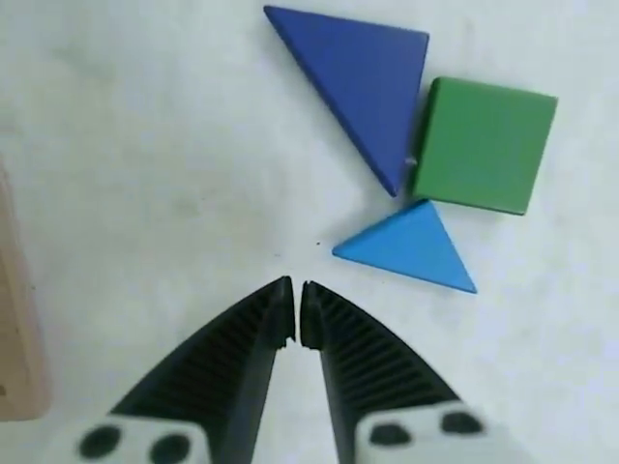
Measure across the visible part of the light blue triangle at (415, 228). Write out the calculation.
Physical span ≈ 2.4 cm
Edge pixels: (403, 275), (423, 201)
Span in pixels = √((423 − 403)² + (275 − 201)²) = 77 px
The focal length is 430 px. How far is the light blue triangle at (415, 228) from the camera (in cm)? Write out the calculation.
Distance = focal length × physical span / span in pixels = 430 × 2.4 / 77 = 13.4 cm
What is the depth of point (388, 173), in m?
0.134
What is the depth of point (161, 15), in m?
0.132
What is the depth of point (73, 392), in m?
0.158
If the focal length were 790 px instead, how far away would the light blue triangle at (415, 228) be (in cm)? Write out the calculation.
Distance = focal length × physical span / span in pixels = 790 × 2.4 / 77 = 24.6 cm
